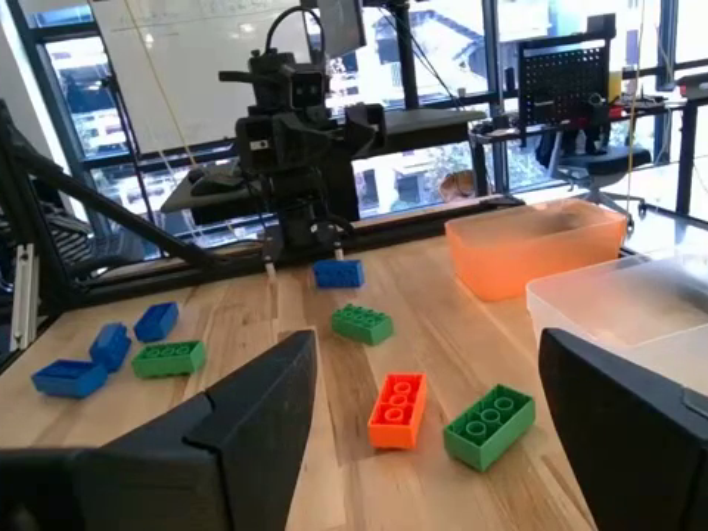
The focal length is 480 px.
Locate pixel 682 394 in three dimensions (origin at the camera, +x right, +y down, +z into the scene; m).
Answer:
(0.050, 0.020, 0.069)

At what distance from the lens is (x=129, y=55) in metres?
2.828

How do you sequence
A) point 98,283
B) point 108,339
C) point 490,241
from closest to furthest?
point 108,339 < point 490,241 < point 98,283

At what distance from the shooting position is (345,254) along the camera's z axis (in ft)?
2.505

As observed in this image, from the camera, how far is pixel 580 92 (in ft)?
7.777

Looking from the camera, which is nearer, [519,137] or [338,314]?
[338,314]

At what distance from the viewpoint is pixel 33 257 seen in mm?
709

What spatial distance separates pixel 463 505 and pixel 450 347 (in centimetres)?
18.3

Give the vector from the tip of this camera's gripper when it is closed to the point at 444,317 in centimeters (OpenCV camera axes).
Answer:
(8.1, 3.8, 40.2)

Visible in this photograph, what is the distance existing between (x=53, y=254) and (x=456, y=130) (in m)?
0.873

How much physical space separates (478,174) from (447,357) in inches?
93.65

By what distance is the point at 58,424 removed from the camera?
0.450 meters

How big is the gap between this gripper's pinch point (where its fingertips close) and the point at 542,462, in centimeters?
25.2

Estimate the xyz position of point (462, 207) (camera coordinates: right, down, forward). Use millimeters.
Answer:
(192, -102, 828)

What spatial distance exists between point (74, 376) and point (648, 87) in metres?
3.428

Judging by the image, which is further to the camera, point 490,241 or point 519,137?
point 519,137

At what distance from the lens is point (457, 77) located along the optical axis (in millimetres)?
3077

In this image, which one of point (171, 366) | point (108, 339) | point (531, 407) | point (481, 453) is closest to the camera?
point (481, 453)

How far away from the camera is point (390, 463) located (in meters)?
0.331

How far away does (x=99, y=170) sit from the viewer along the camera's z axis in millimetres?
3167

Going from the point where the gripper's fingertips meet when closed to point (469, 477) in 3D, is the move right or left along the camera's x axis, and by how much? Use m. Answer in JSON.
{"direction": "right", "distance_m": 0.058}

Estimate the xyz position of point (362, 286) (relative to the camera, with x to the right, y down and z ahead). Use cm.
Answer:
(1.2, 2.8, 63.2)

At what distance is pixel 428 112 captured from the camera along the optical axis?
1286 millimetres

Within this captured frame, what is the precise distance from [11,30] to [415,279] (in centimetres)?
319.6

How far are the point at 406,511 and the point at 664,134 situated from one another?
3.495 m

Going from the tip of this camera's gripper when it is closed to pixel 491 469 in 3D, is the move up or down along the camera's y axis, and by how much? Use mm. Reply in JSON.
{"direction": "down", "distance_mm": 117}
